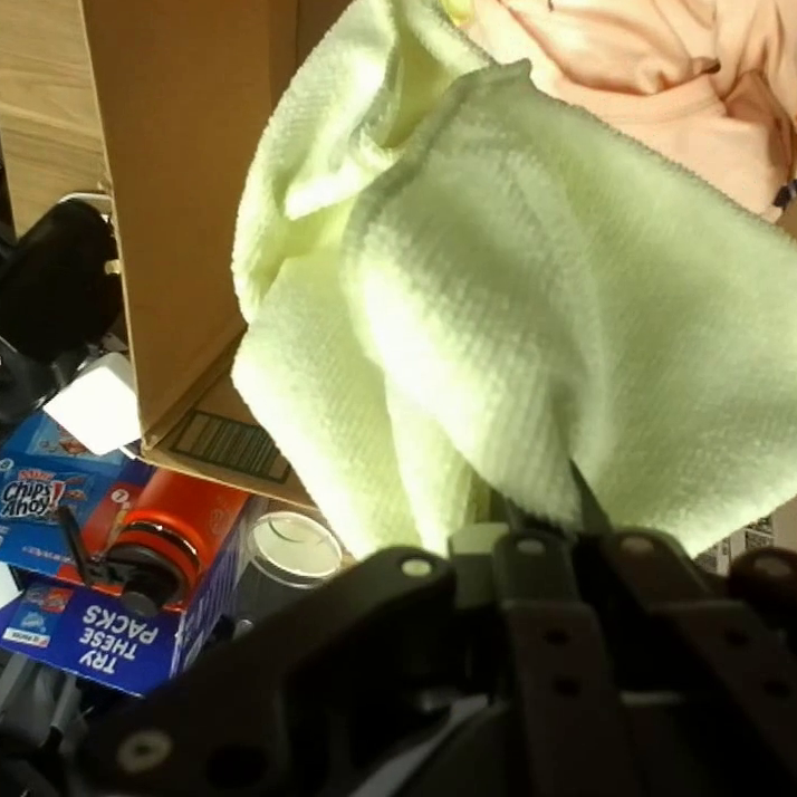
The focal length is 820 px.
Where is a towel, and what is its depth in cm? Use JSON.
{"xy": [526, 309], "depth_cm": 16.0}
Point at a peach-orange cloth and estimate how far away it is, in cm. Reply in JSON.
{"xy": [710, 73], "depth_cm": 49.1}
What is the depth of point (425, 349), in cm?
15.7
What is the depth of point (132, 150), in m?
0.38
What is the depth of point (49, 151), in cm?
70.1
